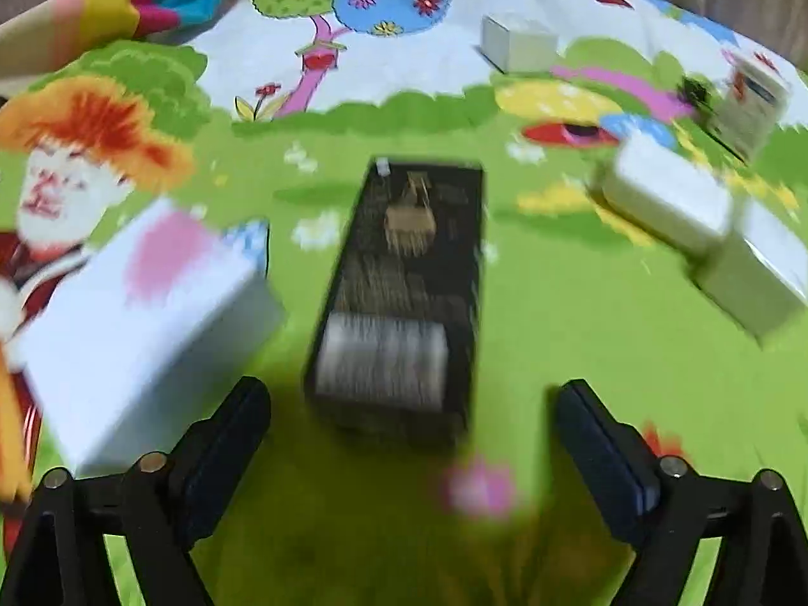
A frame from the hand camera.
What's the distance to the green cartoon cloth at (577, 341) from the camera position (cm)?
about 12.7 centimetres

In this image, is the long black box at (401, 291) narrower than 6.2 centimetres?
yes

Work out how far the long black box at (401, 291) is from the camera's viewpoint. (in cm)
about 9.5 centimetres

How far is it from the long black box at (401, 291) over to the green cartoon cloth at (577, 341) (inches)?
about 2.8 inches

